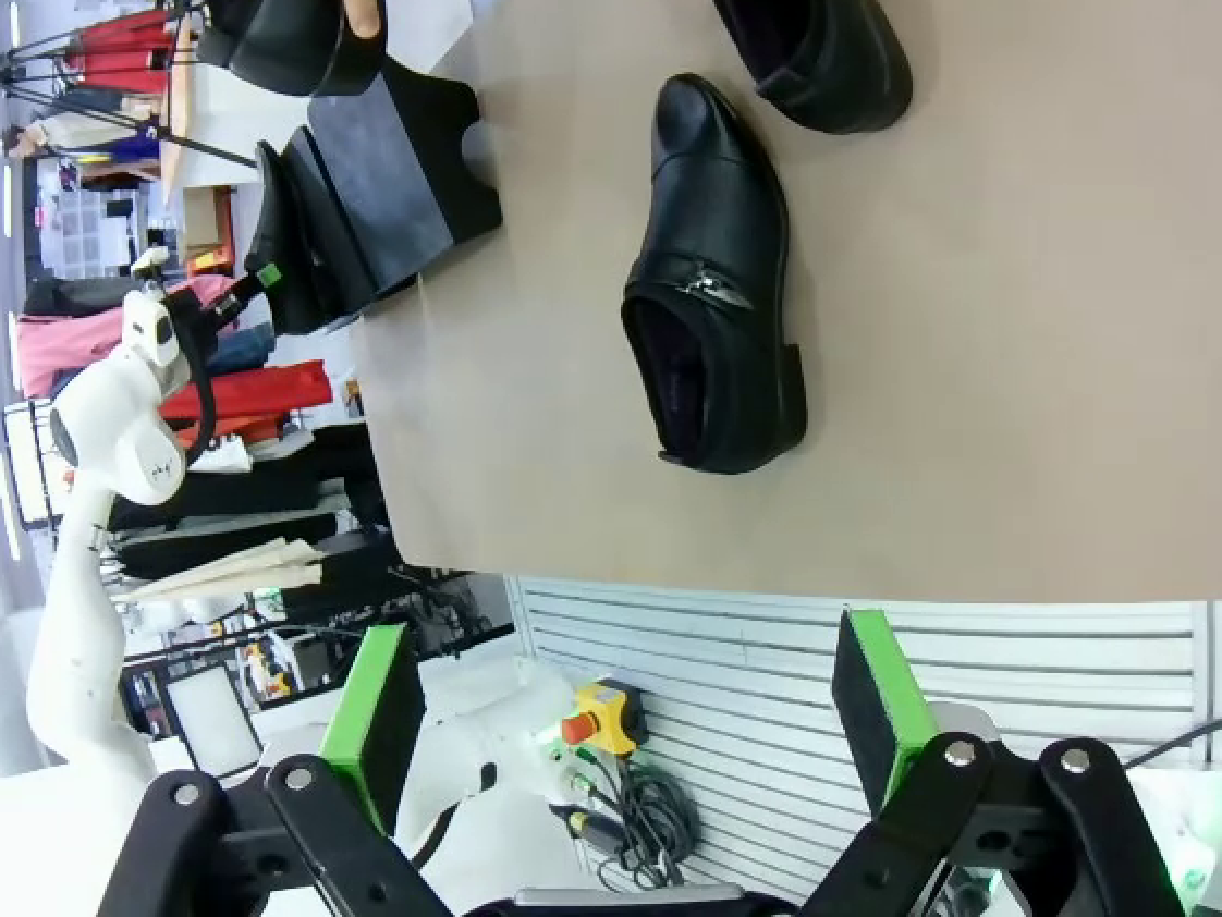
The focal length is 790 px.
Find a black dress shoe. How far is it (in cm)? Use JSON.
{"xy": [704, 295], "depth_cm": 47.6}
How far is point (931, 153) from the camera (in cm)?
41.2
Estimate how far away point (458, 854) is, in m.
1.142
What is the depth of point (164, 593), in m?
1.809
